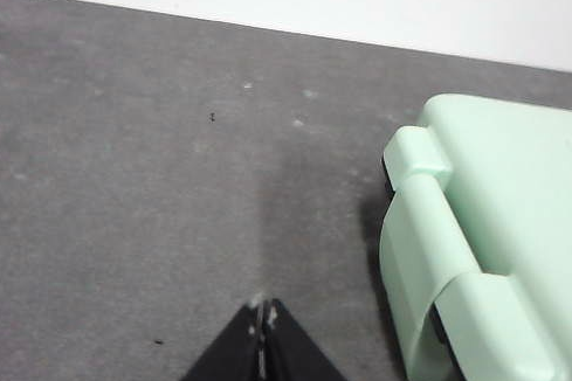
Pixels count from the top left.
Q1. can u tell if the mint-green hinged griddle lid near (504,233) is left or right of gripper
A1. right

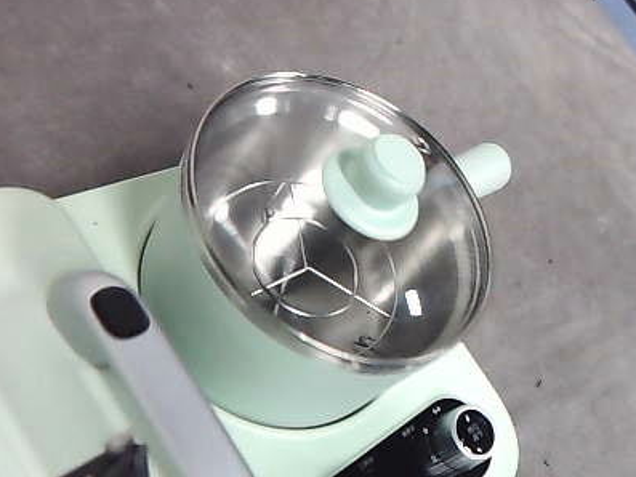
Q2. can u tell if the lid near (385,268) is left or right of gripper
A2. left

